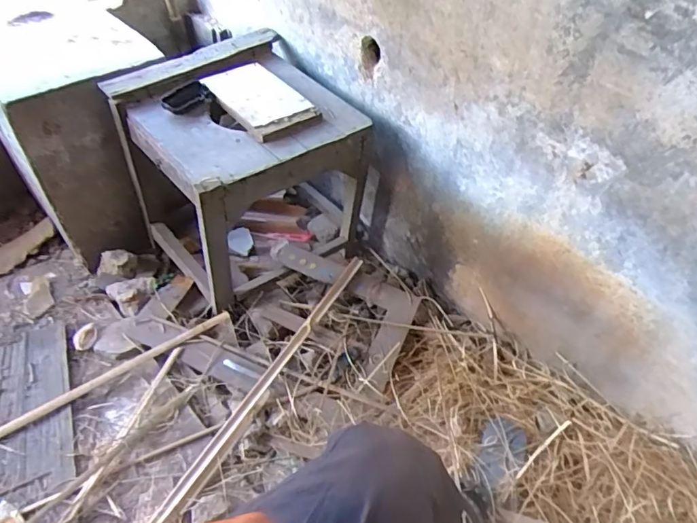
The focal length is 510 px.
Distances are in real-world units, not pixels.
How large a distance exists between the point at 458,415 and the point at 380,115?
689 mm

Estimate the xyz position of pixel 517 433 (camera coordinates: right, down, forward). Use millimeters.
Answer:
(336, 340, 1010)

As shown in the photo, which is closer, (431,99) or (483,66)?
(483,66)

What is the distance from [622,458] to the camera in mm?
965

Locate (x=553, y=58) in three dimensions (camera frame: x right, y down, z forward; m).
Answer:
(0.324, -0.320, 0.804)

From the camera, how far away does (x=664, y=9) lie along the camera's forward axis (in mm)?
673

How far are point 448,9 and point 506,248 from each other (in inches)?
19.28

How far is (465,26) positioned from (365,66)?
28.1 centimetres

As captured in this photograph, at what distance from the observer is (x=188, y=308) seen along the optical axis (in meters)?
1.237

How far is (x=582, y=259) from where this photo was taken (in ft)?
3.143

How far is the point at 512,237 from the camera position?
3.477 ft

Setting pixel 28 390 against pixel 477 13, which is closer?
pixel 477 13

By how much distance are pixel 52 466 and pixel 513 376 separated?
0.970 meters

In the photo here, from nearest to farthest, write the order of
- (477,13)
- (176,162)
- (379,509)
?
(379,509) → (477,13) → (176,162)

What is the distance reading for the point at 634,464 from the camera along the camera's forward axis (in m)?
0.955

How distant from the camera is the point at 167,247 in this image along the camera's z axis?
52.93 inches

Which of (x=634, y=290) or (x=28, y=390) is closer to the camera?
(x=634, y=290)

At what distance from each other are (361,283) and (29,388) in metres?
0.771

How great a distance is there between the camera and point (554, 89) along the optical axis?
0.831 meters

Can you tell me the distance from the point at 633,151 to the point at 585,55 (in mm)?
166

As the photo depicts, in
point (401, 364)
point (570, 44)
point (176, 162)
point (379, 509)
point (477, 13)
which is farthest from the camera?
point (401, 364)

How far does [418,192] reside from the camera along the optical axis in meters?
1.221

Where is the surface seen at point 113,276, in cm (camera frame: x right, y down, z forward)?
(-59.9, 3.9, 129.4)
